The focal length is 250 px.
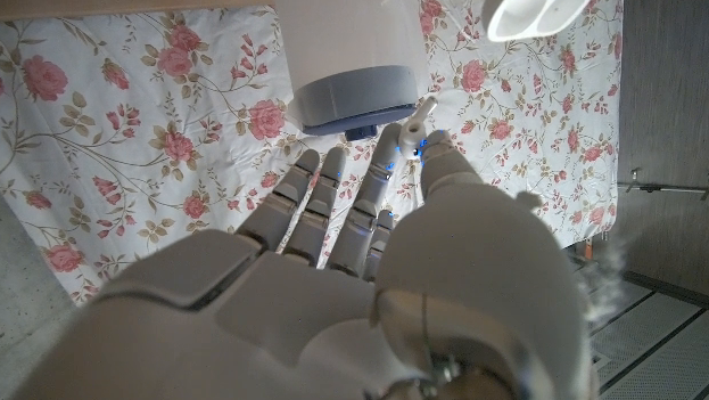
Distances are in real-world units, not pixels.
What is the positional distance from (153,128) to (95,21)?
181 mm

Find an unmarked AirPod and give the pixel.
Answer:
(421,111)

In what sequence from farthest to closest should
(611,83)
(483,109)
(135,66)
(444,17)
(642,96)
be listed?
(642,96) > (611,83) > (483,109) > (444,17) > (135,66)

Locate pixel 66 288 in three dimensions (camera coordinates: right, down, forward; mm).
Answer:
(-636, 183, 569)

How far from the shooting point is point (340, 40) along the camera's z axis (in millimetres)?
269

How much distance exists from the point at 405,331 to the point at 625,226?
2377 mm

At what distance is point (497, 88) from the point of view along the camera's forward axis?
2.542 ft

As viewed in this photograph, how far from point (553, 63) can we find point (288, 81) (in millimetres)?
839

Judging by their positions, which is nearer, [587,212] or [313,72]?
[313,72]

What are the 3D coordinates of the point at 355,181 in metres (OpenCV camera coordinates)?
(0.004, -0.046, 0.707)

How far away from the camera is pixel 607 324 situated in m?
1.44

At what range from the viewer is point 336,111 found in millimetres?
282

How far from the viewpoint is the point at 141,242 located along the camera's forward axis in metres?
0.58

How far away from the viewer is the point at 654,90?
138.6 centimetres

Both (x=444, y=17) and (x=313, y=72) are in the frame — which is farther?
(x=444, y=17)

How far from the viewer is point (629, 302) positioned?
4.979 ft

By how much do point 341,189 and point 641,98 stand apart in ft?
6.28

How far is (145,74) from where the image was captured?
536mm
